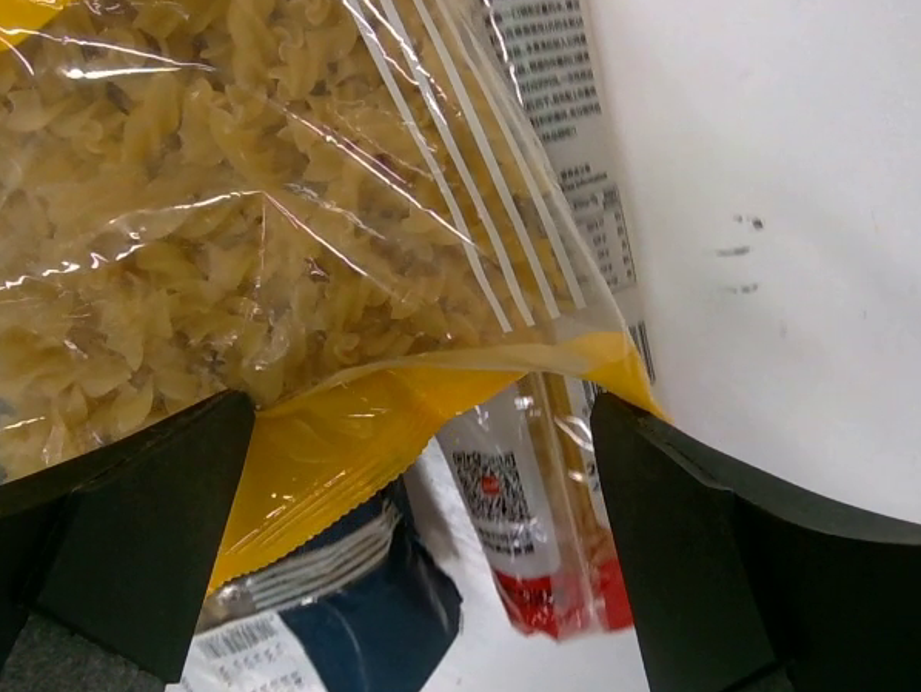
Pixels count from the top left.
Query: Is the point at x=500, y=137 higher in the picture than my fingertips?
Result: Yes
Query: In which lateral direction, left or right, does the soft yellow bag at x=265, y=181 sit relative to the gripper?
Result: Left
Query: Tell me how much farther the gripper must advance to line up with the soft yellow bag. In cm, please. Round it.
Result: 5 cm
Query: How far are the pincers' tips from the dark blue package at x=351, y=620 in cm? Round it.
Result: 8 cm
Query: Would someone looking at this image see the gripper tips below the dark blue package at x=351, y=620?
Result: No
